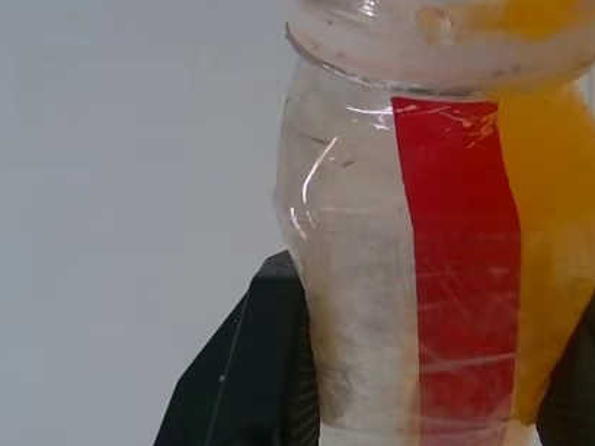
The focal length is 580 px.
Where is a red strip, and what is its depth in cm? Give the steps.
Pixel: (461, 204)
Opposite edges: (418, 327), (517, 325)
Apparent size = √((517 - 418)² + (327 - 325)²) = 99 px
Real size ≈ 1.1 cm
Depth = focal length · real size / apparent size = 580 · 1.1 / 99 = 6.4 cm
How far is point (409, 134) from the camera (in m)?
0.064
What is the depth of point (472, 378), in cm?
6.9
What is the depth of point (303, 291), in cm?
7.3
